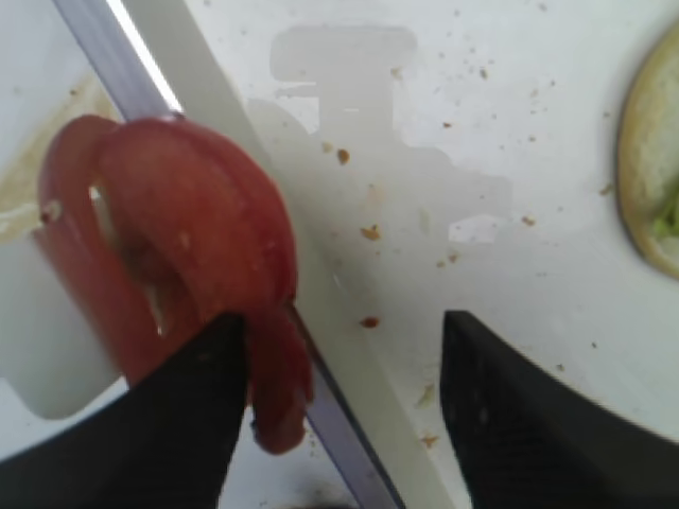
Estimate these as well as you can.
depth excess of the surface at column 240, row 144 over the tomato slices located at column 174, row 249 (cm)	3.1
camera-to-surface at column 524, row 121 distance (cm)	14.8
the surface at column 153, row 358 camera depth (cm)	11.9
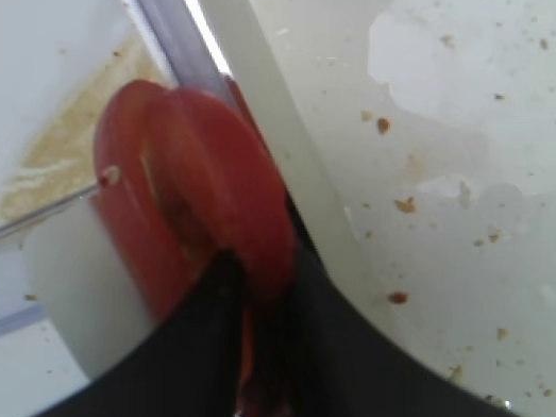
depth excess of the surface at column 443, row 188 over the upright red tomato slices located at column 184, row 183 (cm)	4.5
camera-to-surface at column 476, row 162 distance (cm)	14.8
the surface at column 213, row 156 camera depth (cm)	10.3
